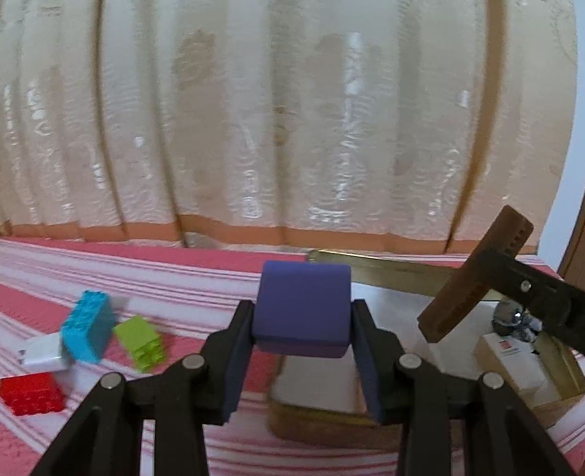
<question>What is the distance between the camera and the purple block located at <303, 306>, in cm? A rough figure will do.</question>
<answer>about 11 centimetres</answer>
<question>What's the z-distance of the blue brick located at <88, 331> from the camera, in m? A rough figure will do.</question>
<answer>about 0.19 metres</answer>
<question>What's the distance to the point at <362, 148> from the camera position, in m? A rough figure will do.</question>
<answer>about 0.34 metres</answer>
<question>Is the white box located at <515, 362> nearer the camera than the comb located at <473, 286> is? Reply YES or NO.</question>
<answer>NO</answer>
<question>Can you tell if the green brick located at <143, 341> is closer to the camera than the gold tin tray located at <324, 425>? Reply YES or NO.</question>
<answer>NO</answer>
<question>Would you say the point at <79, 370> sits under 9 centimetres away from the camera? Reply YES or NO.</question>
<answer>NO</answer>
